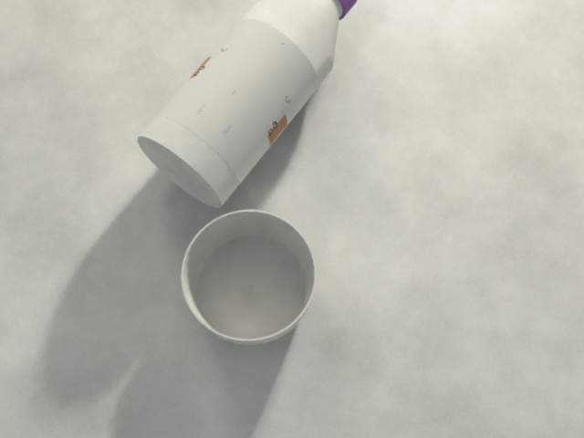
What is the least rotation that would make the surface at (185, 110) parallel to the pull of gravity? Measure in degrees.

71

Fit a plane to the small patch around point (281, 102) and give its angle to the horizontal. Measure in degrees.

57

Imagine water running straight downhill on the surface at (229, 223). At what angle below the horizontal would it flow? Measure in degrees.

86

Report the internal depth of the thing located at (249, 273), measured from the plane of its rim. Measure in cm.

3.2

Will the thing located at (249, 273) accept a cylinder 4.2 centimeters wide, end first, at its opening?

Yep

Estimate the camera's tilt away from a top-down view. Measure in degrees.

19

